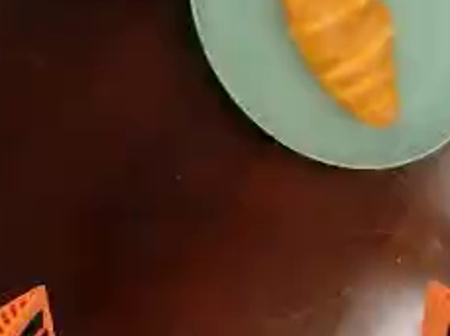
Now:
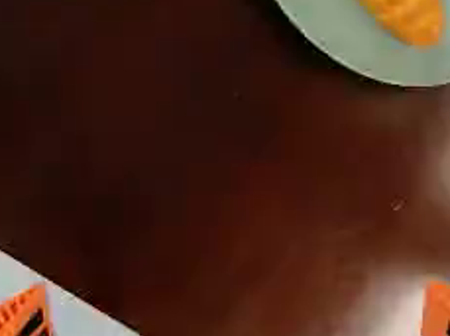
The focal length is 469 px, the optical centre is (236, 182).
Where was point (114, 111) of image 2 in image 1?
[49, 197]
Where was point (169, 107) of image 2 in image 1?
[107, 191]
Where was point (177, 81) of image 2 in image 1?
[117, 165]
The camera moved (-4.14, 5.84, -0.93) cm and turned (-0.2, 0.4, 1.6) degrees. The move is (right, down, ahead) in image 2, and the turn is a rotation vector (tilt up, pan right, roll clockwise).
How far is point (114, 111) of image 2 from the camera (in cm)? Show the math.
Same point in image 1: (49, 197)
Lens distortion: small
With the camera's turn undone = (49, 197) rotated by (0.2, -0.4, -1.6) degrees = (46, 201)
Shift in y = 201 - 111 = 90 px
Pixels from centre = 201 - 182 = 19 px
Depth = (focal length × move down - pixels from centre × move ahead) / shift = (469 × 5.84 - 19 × (-0.93)) / 90 = (2738.96 - (-17.67)) / 90 = 2756.63 / 90 = 30.6 cm
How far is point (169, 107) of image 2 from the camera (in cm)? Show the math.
Same point in image 1: (107, 191)
Lens distortion: small
With the camera's turn undone = (107, 191) rotated by (0.2, -0.4, -1.6) degrees = (104, 193)
Shift in y = 193 - 107 = 86 px
Pixels from centre = 193 - 182 = 11 px
Depth = (focal length × move down - pixels from centre × move ahead) / shift = (469 × 5.84 - 11 × (-0.93)) / 86 = (2738.96 - (-10.23)) / 86 = 2749.19 / 86 = 32.0 cm
